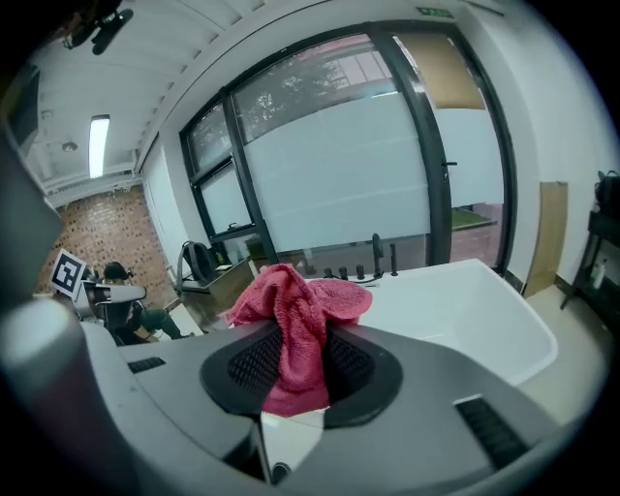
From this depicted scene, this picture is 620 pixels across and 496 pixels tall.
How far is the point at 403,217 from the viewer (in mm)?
1104

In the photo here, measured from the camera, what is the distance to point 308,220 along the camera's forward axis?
1342 millimetres

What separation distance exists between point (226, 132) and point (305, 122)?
0.874m

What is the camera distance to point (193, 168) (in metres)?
1.416

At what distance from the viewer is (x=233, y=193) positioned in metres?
1.403

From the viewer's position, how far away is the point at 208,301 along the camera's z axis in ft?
3.080

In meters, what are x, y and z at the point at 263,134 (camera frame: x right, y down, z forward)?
(-0.447, -1.094, 1.132)

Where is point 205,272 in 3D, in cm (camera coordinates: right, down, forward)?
(-88.3, 19.0, 107.7)

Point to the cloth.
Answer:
[296,325]

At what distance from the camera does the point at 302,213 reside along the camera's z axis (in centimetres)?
133.2

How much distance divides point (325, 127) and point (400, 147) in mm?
624

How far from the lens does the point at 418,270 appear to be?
0.721 m

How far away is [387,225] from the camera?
1.164 meters

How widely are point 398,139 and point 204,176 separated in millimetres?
1970

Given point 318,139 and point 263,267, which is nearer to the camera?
point 318,139

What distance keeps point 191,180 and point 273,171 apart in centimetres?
113.9
